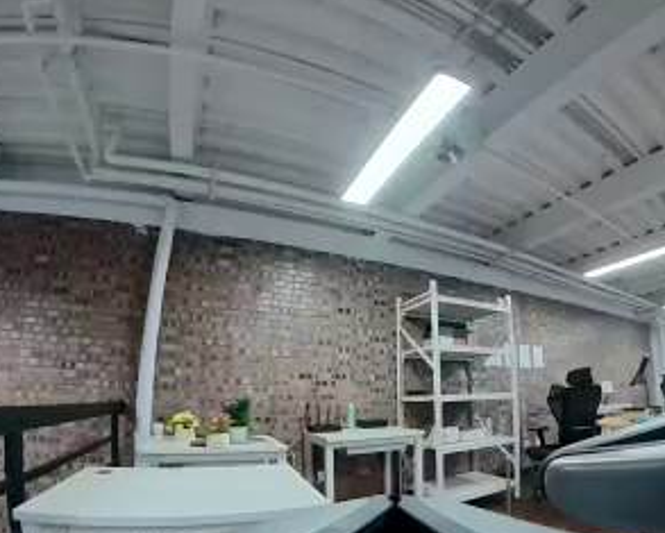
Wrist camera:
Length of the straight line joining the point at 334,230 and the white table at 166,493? 2.64 m
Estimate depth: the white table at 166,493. 0.79 m
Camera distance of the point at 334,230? 3.20 m
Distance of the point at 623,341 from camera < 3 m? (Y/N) N
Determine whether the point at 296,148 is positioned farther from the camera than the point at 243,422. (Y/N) Y
